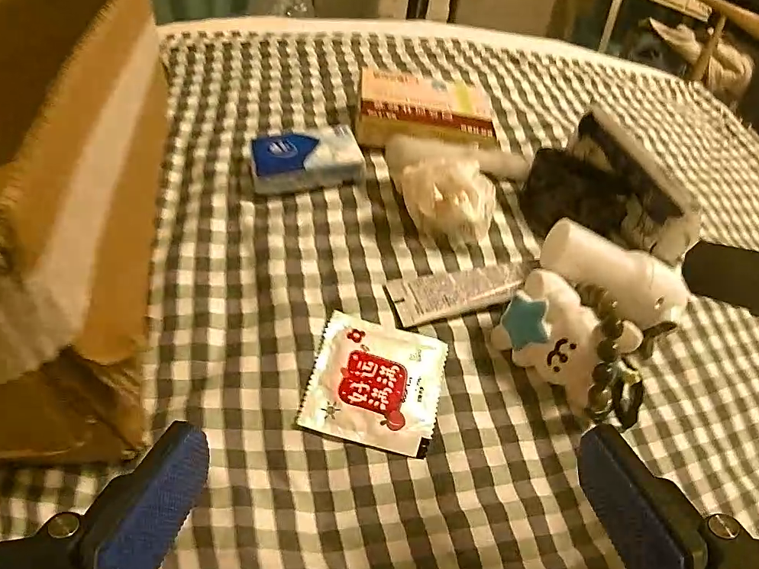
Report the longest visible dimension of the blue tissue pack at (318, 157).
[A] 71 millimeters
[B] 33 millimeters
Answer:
[A]
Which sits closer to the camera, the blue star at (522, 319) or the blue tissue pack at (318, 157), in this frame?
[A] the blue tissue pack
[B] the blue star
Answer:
[B]
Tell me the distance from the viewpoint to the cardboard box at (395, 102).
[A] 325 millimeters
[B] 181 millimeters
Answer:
[A]
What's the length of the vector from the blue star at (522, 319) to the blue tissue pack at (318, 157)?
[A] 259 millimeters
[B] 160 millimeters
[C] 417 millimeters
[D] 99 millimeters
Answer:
[B]
